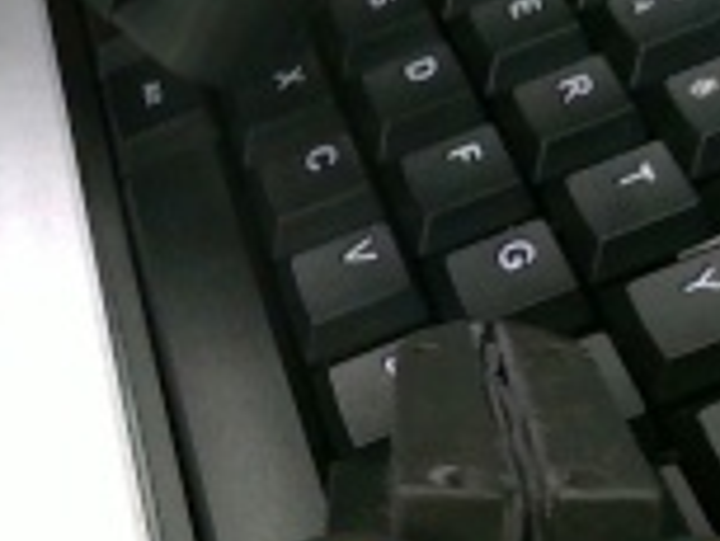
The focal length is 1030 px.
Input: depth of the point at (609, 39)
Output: Roughly 15.6cm.
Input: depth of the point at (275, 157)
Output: Roughly 15.5cm.
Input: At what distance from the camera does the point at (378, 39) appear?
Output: Roughly 16.5cm.
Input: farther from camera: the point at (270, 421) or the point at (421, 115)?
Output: The point at (421, 115).
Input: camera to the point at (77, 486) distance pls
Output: Roughly 15.0cm.
